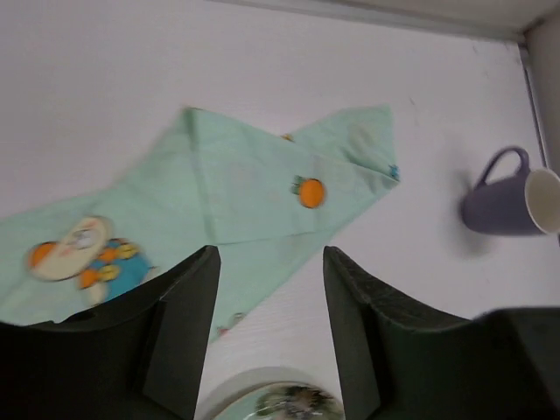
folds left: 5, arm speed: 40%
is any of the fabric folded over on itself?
Yes, part of it is folded over.
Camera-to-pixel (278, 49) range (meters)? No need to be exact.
0.42
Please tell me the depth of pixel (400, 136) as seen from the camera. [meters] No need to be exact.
0.47
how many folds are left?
5 folds
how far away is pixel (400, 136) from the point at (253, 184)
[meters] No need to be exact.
0.23
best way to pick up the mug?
Grip the handle or rim gently.
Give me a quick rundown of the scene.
A pale green cloth with colorful cartoon-like prints lies partly folded on a white surface. A dark purple mug lies on its side at the right, and part of a round patterned dish shows at the bottom. Two black gripper fingers reach in from the lower edge.
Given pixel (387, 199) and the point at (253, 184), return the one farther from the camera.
pixel (387, 199)
